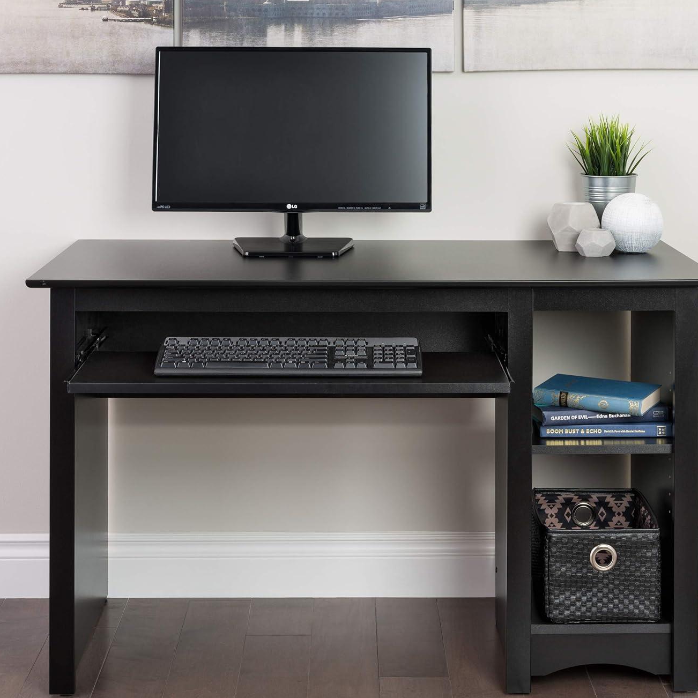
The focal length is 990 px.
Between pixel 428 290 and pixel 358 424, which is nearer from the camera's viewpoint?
pixel 428 290

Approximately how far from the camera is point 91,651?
242 cm

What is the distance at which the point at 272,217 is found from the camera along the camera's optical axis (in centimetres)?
265

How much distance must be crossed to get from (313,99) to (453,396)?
85cm

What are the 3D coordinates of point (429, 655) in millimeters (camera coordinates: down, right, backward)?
(750, 197, -2406)

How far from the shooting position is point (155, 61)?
2.43 metres

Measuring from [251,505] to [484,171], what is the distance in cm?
111

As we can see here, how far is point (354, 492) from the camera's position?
9.00 ft

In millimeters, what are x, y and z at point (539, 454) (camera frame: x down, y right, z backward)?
(243, 438, -2270)

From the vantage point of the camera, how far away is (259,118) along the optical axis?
2442 millimetres

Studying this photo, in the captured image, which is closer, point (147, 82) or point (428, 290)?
point (428, 290)

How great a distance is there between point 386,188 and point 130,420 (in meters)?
0.95

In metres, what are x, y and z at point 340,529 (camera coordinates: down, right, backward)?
(0.50, -0.02, -2.76)

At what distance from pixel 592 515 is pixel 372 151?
3.53ft

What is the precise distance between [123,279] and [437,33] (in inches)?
42.2

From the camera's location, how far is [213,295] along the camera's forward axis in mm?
2156

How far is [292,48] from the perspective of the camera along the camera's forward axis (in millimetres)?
2435

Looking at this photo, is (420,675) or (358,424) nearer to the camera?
(420,675)

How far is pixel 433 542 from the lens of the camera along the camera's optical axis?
9.03 ft

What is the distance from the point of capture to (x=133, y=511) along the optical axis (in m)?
2.74

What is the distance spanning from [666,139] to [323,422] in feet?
3.89
